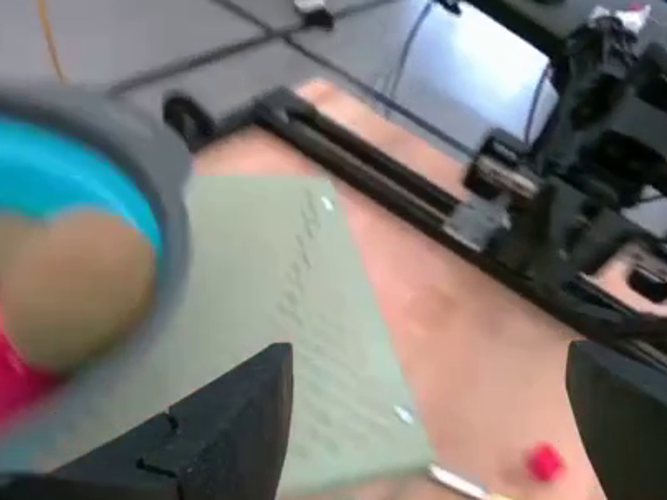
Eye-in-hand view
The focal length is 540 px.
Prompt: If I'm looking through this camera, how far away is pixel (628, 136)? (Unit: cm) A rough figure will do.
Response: 35

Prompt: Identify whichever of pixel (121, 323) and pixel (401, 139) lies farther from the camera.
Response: pixel (401, 139)

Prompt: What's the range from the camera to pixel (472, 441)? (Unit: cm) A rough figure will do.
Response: 46

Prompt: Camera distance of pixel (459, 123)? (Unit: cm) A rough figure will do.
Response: 269

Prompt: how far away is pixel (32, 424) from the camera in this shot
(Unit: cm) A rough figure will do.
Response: 17

